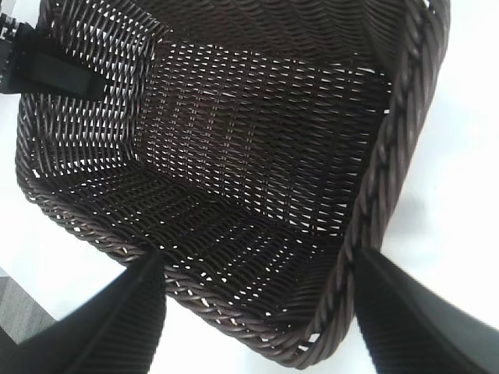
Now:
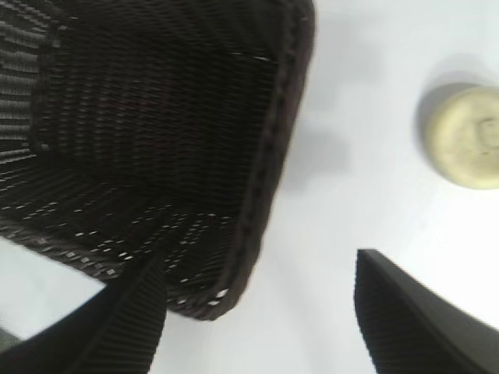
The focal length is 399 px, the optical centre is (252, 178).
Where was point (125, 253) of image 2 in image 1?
[206, 273]
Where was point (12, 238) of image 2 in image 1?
[97, 244]
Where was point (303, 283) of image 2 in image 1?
hidden
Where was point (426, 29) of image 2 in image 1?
out of view
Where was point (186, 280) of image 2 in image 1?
[270, 314]
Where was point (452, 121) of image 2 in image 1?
out of view
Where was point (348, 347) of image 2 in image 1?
out of view
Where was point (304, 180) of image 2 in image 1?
[410, 226]
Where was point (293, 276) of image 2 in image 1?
hidden
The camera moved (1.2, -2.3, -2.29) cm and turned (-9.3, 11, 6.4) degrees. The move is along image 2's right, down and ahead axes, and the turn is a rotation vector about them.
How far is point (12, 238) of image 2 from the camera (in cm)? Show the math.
Match in image 1: (97, 244)
Lens distortion: small
With the camera's turn undone = (97, 244) rotated by (9.3, -11, -6.4) degrees = (10, 204)
Shift in y = 204 - 238 = -34 px
Pixels from centre = 204 - 178 = 26 px
Depth = (focal length × move down - pixels from centre × move ahead) / shift = (399 × (-2.3) - 26 × (-2.29)) / (-34) = (-917.7 - (-59.54)) / (-34) = -858.16 / (-34) = 25.2 cm
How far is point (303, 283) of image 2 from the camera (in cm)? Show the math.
Match in image 1: hidden, so can't triangulate
Depth ≈ 30.2 cm
